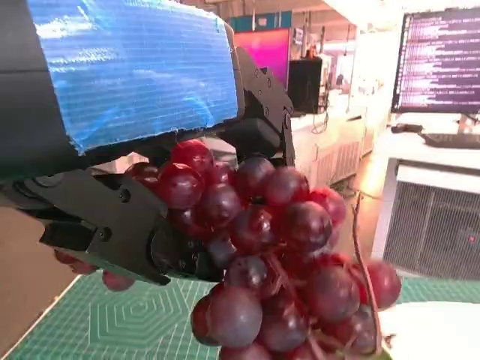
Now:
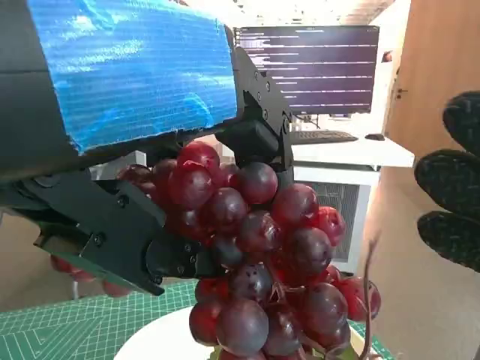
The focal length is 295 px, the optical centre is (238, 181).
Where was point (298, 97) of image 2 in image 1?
[475, 92]
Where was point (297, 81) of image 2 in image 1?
[476, 73]
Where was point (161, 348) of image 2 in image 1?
[394, 340]
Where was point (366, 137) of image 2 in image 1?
out of view
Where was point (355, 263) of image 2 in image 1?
out of view
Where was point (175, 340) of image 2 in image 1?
[406, 335]
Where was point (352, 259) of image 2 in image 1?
out of view
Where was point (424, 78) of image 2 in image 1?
out of view
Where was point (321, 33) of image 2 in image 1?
out of view
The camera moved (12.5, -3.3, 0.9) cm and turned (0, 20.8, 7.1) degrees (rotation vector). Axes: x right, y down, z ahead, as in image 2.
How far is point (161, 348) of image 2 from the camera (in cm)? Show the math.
In image 1: (394, 340)
Lens distortion: small
With the camera's turn undone = (394, 340) rotated by (0, -20.8, -7.1) degrees = (290, 309)
Disparity in x = 290 - 161 = 129 px
Pixels from centre = 290 - 238 = 52 px
Depth = (focal length · move right - pixels from centre · move ahead) / disparity = (295 · 12.5 - 52 · 0.9) / 129 = (3687.5 - 46.8) / 129 = 3640.7 / 129 = 28.2 cm
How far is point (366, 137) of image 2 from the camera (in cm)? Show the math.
In image 1: out of view, so can't triangulate
Depth by eye ≈ 138.3 cm
